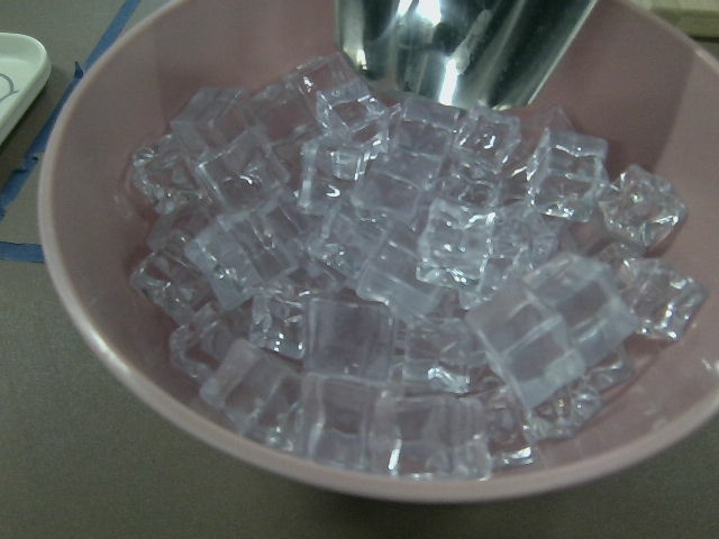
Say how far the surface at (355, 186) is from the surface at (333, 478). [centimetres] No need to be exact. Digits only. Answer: 12
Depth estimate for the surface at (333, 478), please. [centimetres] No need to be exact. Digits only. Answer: 10
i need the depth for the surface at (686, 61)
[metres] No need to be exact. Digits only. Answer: 0.17
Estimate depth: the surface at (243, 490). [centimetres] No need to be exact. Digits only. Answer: 19
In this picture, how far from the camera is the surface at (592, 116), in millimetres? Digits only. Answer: 200
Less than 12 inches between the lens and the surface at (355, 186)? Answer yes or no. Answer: yes
